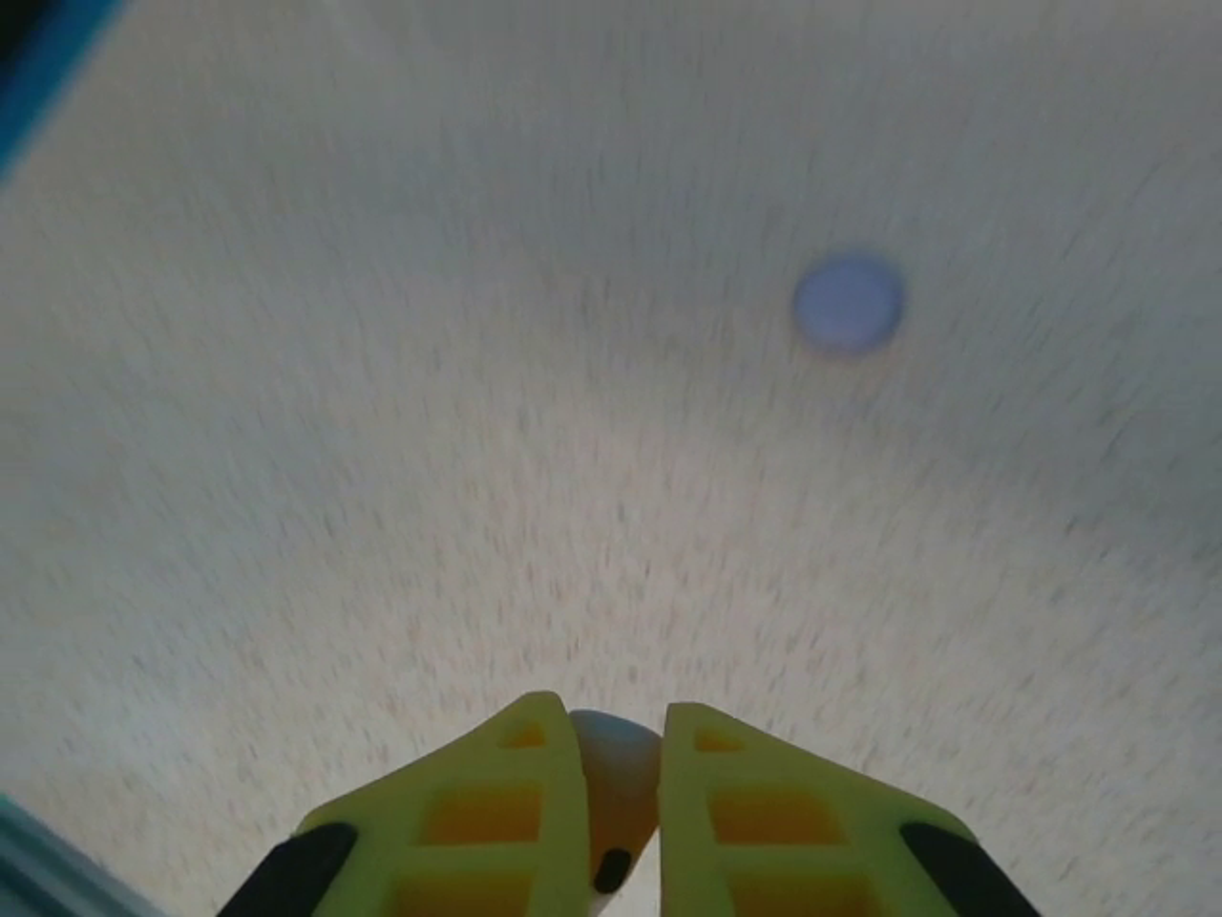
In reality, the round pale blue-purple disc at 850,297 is 5 centimeters wide.
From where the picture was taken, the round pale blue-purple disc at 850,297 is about 36 centimeters away.
